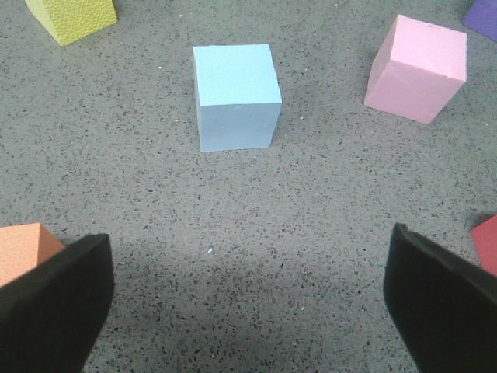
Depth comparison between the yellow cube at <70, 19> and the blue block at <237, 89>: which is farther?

the yellow cube

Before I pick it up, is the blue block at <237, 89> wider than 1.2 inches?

yes

